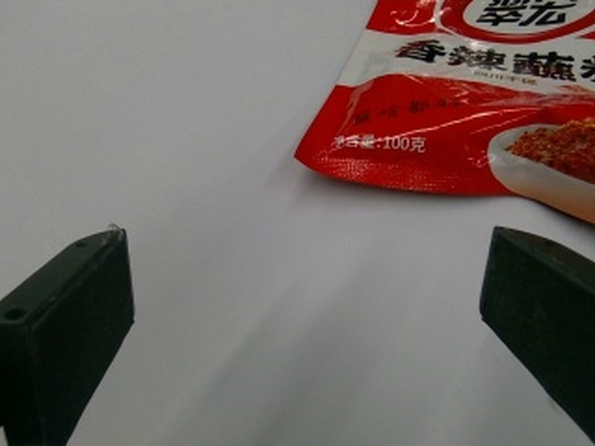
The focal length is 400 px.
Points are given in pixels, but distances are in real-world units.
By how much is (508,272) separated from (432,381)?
2.27 inches

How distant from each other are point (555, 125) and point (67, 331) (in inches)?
6.53

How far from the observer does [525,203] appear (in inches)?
6.57

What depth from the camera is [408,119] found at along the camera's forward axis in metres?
0.166

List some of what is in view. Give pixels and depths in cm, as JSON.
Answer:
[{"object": "pouch", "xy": [510, 103], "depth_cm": 16.0}]

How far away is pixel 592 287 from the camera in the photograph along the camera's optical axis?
7.2 centimetres

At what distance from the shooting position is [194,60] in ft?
0.787

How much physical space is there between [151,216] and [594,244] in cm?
17.4

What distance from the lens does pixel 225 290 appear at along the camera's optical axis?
153 millimetres

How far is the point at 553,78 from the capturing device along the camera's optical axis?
19.0 centimetres

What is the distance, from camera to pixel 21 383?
0.186 ft

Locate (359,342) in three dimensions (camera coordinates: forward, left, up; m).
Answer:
(0.139, -0.021, -0.041)

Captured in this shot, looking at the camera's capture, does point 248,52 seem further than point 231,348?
Yes

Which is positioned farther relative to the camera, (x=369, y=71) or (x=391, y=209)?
(x=369, y=71)

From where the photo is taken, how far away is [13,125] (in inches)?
8.62

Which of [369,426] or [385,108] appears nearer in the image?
[369,426]

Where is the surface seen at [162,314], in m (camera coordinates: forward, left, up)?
(0.149, 0.051, -0.035)

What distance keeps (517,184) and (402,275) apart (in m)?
0.059
